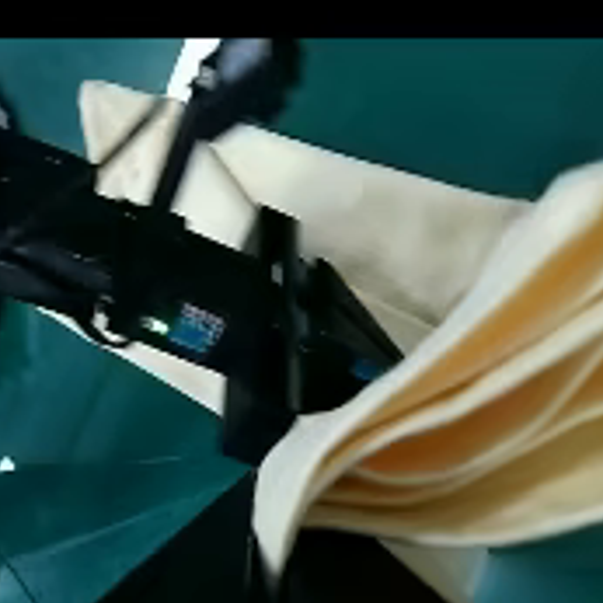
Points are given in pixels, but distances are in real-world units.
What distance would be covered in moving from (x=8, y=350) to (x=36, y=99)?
0.718ft

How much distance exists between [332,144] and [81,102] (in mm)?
263

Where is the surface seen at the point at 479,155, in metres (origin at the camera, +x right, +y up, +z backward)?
(0.091, 0.075, -0.430)

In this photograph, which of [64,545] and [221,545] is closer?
[221,545]

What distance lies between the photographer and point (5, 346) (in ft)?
2.24

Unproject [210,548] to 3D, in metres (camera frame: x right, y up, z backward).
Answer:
(-0.014, -0.039, -0.122)

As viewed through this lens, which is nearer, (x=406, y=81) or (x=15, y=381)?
(x=406, y=81)

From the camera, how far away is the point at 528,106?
418mm

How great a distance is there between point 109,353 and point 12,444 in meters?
0.15

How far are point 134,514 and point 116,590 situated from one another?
480mm

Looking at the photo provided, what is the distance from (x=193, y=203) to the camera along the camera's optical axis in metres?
0.53

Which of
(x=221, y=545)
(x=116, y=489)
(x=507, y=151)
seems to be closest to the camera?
(x=221, y=545)

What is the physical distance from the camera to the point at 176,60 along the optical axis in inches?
23.21

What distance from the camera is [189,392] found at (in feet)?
1.75

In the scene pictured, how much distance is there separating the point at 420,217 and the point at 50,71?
399 mm

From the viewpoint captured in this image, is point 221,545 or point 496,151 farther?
point 496,151

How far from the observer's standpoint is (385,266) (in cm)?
45.3

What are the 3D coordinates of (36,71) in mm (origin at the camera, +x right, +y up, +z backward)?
(-230, 200, -697)

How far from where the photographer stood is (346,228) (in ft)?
1.53

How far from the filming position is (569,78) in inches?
16.04

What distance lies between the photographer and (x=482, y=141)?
0.43 meters

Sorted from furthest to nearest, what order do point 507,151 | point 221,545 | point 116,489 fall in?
point 116,489 > point 507,151 > point 221,545

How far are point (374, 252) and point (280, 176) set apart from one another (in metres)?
0.08
